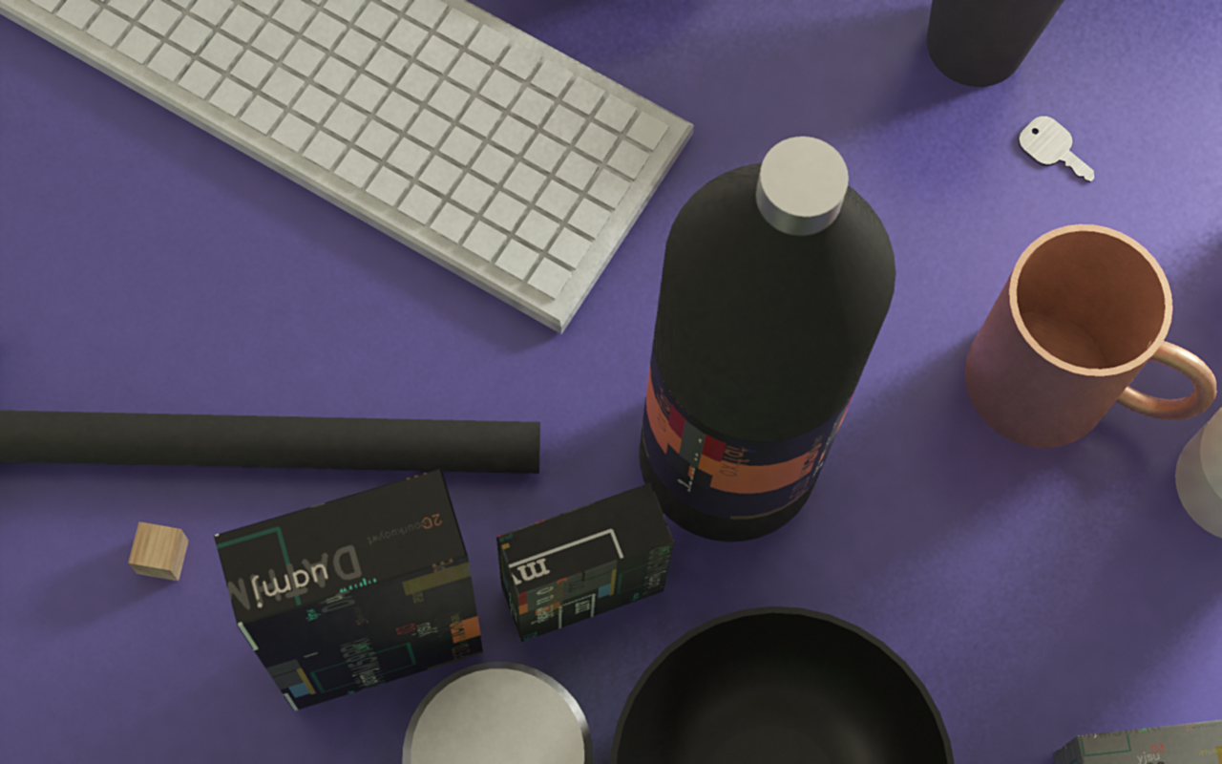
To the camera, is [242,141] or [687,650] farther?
[242,141]

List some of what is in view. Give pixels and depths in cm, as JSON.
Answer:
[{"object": "key", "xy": [1052, 146], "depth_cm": 103.0}, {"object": "mug", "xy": [1082, 324], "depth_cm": 99.0}]

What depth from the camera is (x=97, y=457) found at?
0.944 m

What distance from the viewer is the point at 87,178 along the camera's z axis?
101.3 centimetres

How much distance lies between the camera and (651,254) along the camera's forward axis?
39.63 inches

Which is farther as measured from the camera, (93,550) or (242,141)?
(242,141)

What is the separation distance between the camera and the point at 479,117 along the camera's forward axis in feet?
3.317

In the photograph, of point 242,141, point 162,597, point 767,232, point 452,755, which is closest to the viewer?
point 767,232

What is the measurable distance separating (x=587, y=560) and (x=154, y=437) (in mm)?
227

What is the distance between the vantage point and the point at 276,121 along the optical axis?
1.009 meters

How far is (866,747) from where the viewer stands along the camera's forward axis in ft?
3.000

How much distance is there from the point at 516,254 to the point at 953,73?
25.0cm

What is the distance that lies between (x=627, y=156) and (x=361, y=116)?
0.136 metres

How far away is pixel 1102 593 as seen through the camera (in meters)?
0.953

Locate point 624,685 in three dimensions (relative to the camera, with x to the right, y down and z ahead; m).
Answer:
(0.006, 0.142, 0.932)

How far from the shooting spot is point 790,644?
2.989ft

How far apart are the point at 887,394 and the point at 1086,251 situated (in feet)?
0.404

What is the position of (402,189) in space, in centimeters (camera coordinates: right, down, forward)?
(-10.4, -9.6, 99.6)
